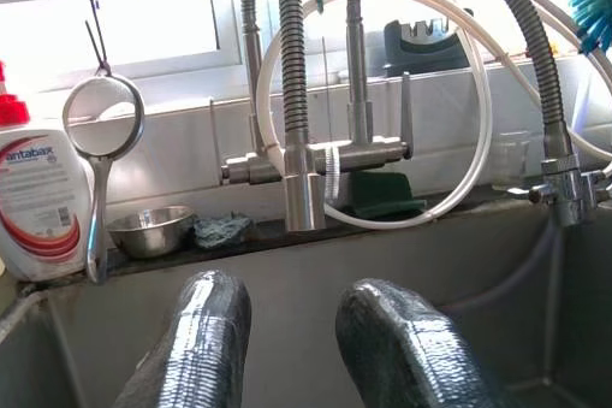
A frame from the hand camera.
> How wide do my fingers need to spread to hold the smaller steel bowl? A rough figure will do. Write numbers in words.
seventy-four millimetres
